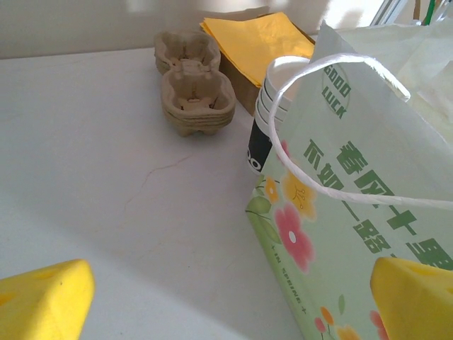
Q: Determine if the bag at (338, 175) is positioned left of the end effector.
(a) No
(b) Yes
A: (a)
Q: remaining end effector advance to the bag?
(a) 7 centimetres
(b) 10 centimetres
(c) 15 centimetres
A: (b)
